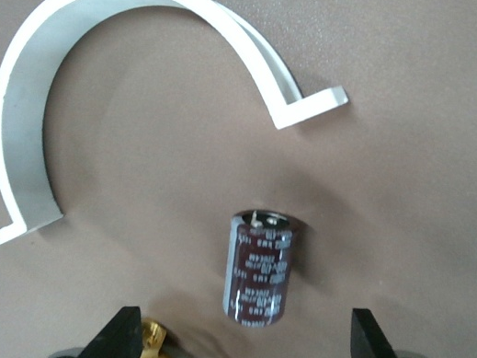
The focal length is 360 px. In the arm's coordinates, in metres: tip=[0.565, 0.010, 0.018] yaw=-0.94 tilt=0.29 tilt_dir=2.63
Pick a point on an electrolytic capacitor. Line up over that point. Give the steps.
Electrolytic capacitor: at (259, 266)
Where the gripper would land: (246, 327)
Gap right in the image ≈ 0.008 m
Gap up in the image ≈ 0.033 m
Image right, in the arm's axes = (cos(yaw), sin(yaw)) = (cos(-0.94), sin(-0.94)) = (0.590, -0.808)
Image up, in the arm's axes = (-sin(yaw), cos(yaw)) = (0.808, 0.590)
Move = gap right · image right + gap up · image up = 0.008 · (0.590, -0.808) + 0.033 · (0.808, 0.590) = (0.031, 0.013) m
Target = tip + move = (0.565, 0.010) + (0.031, 0.013) = (0.596, 0.023) m
Distance to move = √(0.031² + 0.013²) = 0.034 m
Already lined up (within 0.02 m)? 0.034 ≥ 0.02, so no
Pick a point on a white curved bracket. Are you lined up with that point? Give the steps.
White curved bracket: at (36, 87)
Where the gripper would land: (246, 327)
Gap right in the image ≈ -0.115 m
Gap up in the image ≈ 0.114 m
Image right, in the arm's axes = (cos(yaw), sin(yaw)) = (cos(-0.94), sin(-0.94)) = (0.590, -0.808)
Image up, in the arm's axes = (-sin(yaw), cos(yaw)) = (0.808, 0.590)
Move = gap right · image right + gap up · image up = -0.115 · (0.590, -0.808) + 0.114 · (0.808, 0.590) = (0.024, 0.160) m
Target = tip + move = (0.565, 0.010) + (0.024, 0.160) = (0.589, 0.170) m
Distance to move = √(0.024² + 0.160²) = 0.162 m
Lined up (within 0.02 m)? 0.162 ≥ 0.02, so no
